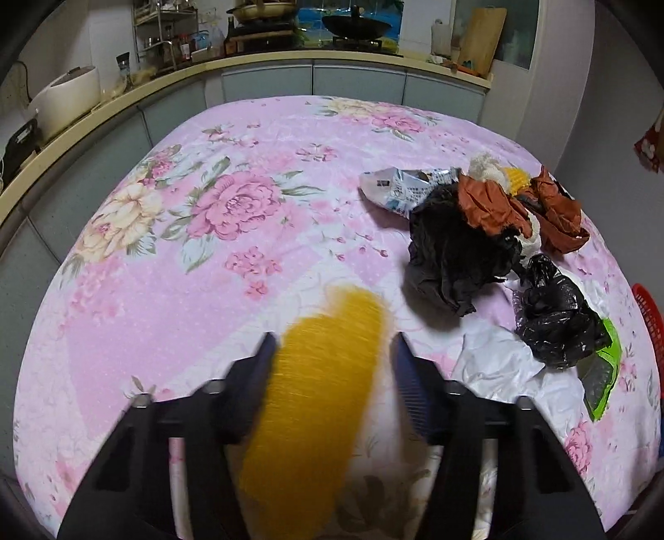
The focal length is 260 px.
Q: Check whether the distance from the camera to the spot at [149, 293] exceeds 6cm.
[a] Yes
[b] No
A: [a]
Q: Less than 20cm from the camera: is that where the spot at [142, 340] is?
[a] Yes
[b] No
A: [a]
Q: How far into the scene is the spot at [451, 386], counting from the camera?
[a] 11.6cm
[b] 17.6cm
[c] 7.6cm
[d] 26.8cm
A: [c]
Q: Tell me how far into the scene the spot at [429, 141] sits, measured from the camera.
[a] 3.9cm
[b] 7.5cm
[c] 14.5cm
[d] 28.1cm
A: [d]
Q: Say the depth of the spot at [135, 129].
[a] 42.7cm
[b] 27.8cm
[c] 65.4cm
[d] 18.2cm
A: [a]
Q: i need the depth for the spot at [425, 151]
[a] 12.6cm
[b] 18.1cm
[c] 26.0cm
A: [c]
Q: Depth estimate for the spot at [235, 155], please.
[a] 22.9cm
[b] 10.4cm
A: [a]
